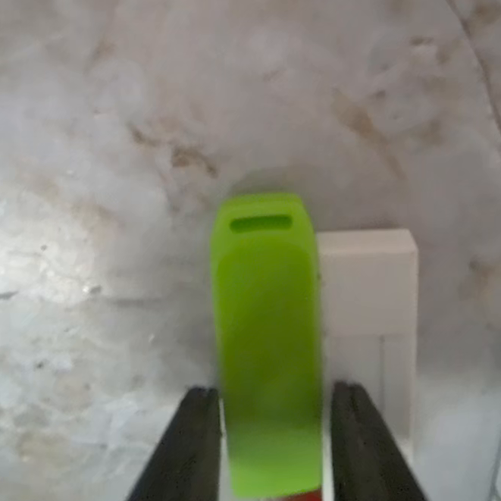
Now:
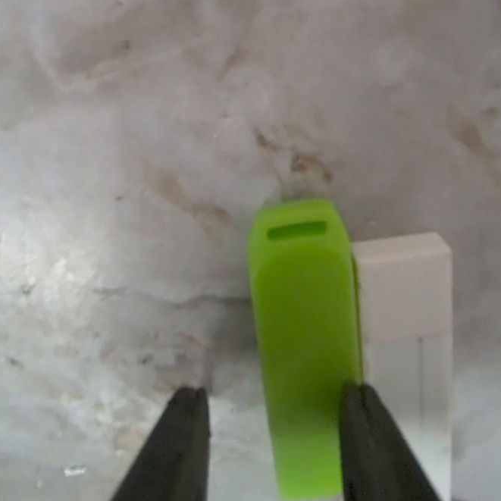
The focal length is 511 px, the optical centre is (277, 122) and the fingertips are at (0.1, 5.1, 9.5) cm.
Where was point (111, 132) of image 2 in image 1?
out of view
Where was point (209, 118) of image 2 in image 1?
[80, 115]
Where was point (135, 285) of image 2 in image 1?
[22, 289]
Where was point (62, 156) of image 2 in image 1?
out of view
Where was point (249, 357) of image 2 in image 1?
[149, 358]
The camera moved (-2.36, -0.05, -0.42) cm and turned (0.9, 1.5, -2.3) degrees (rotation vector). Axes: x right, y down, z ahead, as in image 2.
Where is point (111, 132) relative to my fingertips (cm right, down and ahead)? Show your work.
Match in image 1: out of view, so can't triangulate
Estimated depth ≈ 8.9 cm
Right of the camera = (x - centre x) · depth / focal length = (111 - 277) · 8.9 / 511 = -2.9 cm
Down from the camera = (y - centre y) · depth / focal length = (132 - 122) · 8.9 / 511 = 0.2 cm
From the fingertips = (right, down, depth) - fingertips = (-2.9, 0.2, 8.9) - (0.1, 5.1, 9.5) = (-3.0, -4.9, -0.6) cm
Between the fingers? no
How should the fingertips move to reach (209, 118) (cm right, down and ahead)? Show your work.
Match in image 1: (80, 115)
Lens distortion: small
Without the rotation = (80, 115) rotated by (-0.9, -1.5, 2.3) degrees = (65, 115)
Parallax in x = 65 - 209 = -144 px
Pixels from centre = 65 - 277 = -212 px
Depth = (focal length · move right - pixels from centre · move ahead) / parallax = (511 · (-2.36) - (-212) · (-0.42)) / (-144) = (-1205.96 - 89.04) / (-144) = -1295 / (-144) = 9.0 cm
Right of the camera = (x - centre x) · depth / focal length = (209 - 277) · 9.0 / 511 = -1.2 cm
Down from the camera = (y - centre y) · depth / focal length = (118 - 122) · 9.0 / 511 = -0.1 cm
From the fingertips = (right, down, depth) - fingertips = (-1.2, -0.1, 9.0) - (0.1, 5.1, 9.5) = (-1.3, -5.2, -0.5) cm
Between the fingers? no
